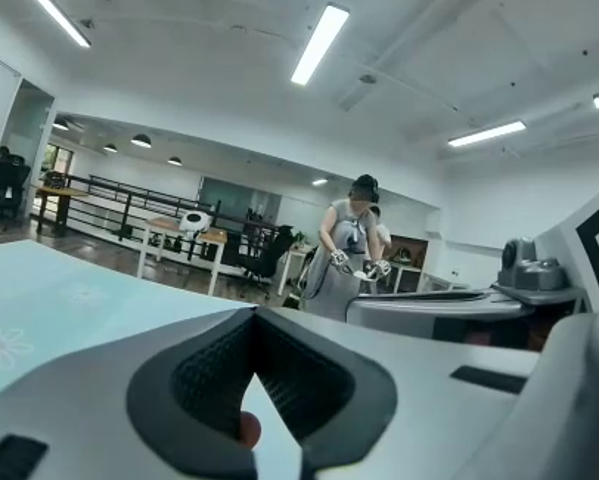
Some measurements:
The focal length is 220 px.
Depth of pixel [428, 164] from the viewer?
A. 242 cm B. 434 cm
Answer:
B.
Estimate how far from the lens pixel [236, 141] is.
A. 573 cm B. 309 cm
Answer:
B.
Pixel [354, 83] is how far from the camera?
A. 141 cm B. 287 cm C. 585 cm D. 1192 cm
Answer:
B.
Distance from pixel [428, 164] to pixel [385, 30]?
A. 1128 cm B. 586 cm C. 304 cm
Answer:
C.
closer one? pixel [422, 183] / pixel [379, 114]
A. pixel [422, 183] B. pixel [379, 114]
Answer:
B.
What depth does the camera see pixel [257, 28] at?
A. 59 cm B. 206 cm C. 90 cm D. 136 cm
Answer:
B.
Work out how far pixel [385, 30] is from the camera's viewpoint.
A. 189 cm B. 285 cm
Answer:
A.
